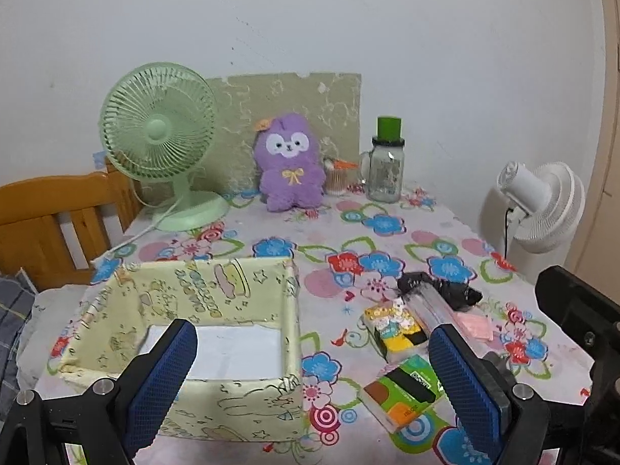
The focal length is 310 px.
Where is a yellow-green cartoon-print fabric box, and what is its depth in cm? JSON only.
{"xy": [241, 290], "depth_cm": 32.8}
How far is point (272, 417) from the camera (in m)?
0.20
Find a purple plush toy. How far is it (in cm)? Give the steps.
Pixel: (286, 149)
Edge pixels: (260, 167), (319, 157)
Size in the image = √((319 − 260)² + (167 − 157)²) = 60 px
True size ≈ 12.7 cm
Distance from the camera = focal length × true size / size in the image = 310 × 12.7 / 60 = 65.6 cm
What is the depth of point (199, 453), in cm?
21.3
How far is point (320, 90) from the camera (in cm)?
67.8
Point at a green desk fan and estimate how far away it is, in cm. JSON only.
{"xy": [157, 115], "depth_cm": 43.5}
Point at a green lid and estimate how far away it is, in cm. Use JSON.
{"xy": [387, 124], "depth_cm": 60.8}
